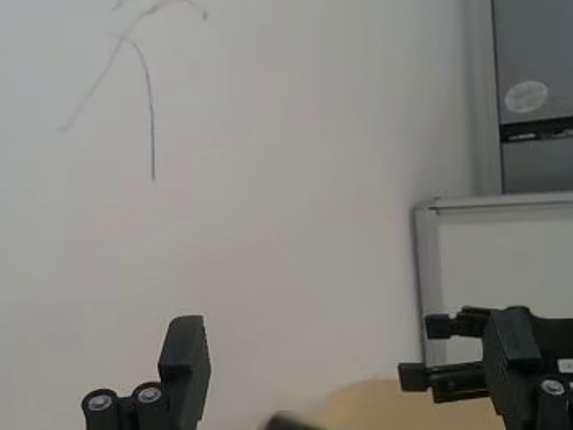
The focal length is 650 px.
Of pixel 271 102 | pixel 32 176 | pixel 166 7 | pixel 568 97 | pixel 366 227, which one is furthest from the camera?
pixel 568 97

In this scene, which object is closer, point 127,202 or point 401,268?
point 127,202

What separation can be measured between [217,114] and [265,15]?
4.15 inches

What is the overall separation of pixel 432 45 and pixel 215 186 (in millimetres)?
481

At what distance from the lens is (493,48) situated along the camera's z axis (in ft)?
3.595

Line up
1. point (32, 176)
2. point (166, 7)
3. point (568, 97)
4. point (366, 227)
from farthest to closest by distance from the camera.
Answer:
point (568, 97) → point (366, 227) → point (166, 7) → point (32, 176)

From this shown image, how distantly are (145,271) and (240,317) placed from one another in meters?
0.117

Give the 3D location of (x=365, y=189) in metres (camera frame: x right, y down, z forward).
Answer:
(0.090, -0.028, 0.736)

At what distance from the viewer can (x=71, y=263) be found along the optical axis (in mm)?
445

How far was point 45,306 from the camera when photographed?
437 mm

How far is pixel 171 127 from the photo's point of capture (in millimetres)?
497

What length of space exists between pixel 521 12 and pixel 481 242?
1.457 ft

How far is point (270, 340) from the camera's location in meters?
0.615

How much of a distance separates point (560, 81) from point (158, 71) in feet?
2.563

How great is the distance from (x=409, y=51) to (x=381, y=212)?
215 millimetres

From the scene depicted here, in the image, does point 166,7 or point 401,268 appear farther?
point 401,268

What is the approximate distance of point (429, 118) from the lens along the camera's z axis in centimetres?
88.3

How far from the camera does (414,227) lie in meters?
0.853

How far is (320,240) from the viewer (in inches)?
26.17

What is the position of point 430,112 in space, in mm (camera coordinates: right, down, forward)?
(197, -139, 889)

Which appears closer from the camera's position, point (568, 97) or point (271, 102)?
point (271, 102)

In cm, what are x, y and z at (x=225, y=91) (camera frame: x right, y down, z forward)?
(-4.8, -9.9, 53.9)

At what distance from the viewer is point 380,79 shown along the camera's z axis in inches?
29.81
